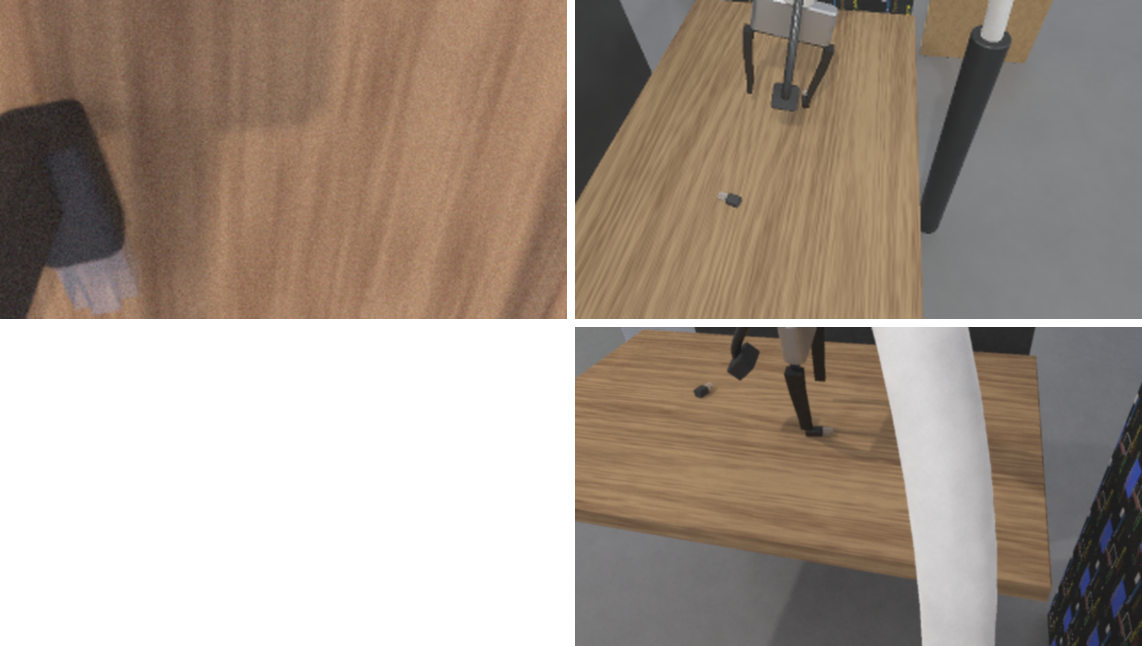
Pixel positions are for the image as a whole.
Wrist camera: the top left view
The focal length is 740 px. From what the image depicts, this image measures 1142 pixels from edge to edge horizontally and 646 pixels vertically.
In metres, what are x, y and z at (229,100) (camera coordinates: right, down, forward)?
(-0.009, -0.010, 0.123)

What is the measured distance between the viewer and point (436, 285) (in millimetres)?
171

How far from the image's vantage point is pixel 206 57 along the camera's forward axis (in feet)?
0.381

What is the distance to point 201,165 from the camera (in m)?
0.132

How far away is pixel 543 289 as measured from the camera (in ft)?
0.591

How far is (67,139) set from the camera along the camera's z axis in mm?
110

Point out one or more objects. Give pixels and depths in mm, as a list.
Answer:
- plug [82,204]: 116 mm

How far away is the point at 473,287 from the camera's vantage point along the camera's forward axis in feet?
0.571

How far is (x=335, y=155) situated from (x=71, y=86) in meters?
0.048

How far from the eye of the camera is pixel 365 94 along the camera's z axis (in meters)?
0.127

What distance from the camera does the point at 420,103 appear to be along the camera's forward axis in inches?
5.14

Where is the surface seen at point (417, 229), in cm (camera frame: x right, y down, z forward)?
(2.8, 1.5, 15.5)
